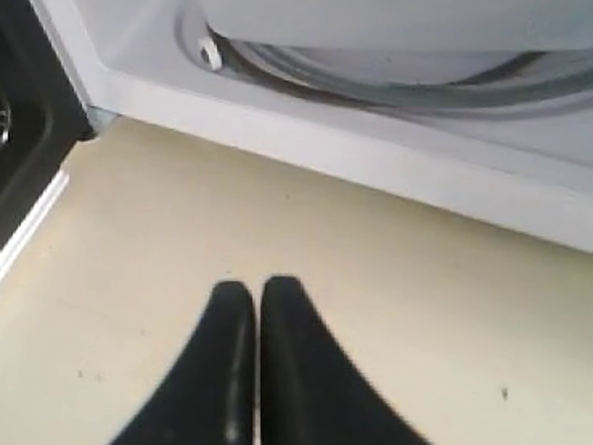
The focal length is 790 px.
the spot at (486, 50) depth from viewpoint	12.6 inches.
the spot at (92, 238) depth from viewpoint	14.2 inches.
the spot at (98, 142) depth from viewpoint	15.6 inches.
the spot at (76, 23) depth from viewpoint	13.0 inches.
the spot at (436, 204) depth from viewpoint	12.6 inches.
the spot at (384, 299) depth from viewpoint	12.9 inches.
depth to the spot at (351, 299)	13.0 inches.
